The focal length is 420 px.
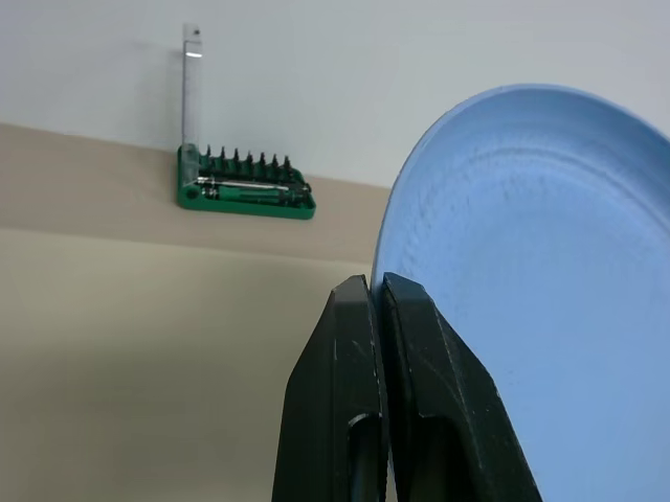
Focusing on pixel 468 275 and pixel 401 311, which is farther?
pixel 468 275

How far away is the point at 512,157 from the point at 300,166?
44.9 centimetres

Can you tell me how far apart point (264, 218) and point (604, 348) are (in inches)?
14.81

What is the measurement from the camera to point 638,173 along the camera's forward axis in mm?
173

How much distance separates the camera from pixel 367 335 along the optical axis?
0.236 feet

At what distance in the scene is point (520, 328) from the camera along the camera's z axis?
0.426 feet

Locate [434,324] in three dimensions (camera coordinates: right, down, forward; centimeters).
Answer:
(1.8, 1.3, 7.3)

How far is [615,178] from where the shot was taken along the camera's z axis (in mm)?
171

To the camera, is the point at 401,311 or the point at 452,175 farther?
the point at 452,175

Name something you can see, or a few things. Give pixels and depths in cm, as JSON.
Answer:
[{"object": "green bit holder", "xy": [243, 188], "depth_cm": 46.6}]

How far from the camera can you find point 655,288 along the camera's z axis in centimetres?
16.4

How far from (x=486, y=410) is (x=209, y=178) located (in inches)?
17.58

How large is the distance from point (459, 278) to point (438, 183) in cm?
3.1

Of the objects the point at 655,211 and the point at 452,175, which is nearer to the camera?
the point at 452,175

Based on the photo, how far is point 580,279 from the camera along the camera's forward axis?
148 mm

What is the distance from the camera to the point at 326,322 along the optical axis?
0.08 meters

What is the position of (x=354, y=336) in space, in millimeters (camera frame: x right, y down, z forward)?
(3, 14, 72)

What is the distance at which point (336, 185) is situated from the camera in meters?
0.59
